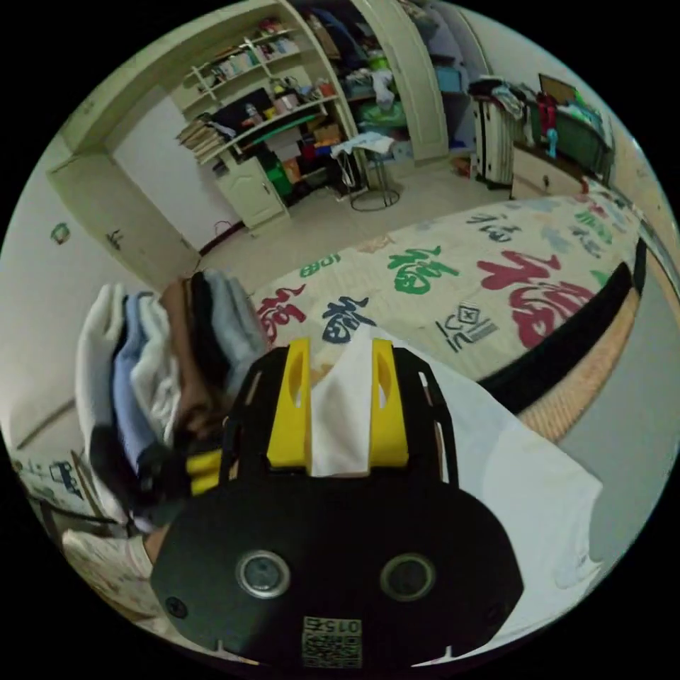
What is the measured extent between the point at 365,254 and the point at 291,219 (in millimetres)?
2596

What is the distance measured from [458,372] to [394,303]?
0.658 ft

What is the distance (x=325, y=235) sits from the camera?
1.979 meters

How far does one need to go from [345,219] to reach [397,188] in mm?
985

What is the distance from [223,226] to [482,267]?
3.911 m

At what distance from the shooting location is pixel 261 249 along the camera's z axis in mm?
2282

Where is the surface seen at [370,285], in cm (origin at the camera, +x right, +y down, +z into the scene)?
(7.1, -14.8, 47.1)

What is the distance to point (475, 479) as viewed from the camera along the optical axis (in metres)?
0.208

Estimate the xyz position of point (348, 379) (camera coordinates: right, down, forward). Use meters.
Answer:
(0.012, 0.061, 0.360)

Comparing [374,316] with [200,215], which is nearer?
[374,316]

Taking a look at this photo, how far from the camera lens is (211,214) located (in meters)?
2.546

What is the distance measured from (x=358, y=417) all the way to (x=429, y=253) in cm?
43.9

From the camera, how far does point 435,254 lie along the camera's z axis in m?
0.457

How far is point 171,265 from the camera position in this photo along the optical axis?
2398mm

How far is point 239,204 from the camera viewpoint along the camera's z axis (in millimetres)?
2180

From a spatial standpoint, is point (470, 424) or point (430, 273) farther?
point (430, 273)

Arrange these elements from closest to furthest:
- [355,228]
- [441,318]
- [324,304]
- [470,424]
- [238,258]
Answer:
1. [470,424]
2. [441,318]
3. [324,304]
4. [355,228]
5. [238,258]

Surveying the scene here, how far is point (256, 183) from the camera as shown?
2.017 meters

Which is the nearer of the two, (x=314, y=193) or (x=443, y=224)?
(x=443, y=224)

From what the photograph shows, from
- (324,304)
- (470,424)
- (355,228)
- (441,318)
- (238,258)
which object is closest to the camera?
(470,424)

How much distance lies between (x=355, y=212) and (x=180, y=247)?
3079 millimetres

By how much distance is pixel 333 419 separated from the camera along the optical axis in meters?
0.328

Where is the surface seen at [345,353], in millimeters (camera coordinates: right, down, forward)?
(7, 16, 393)
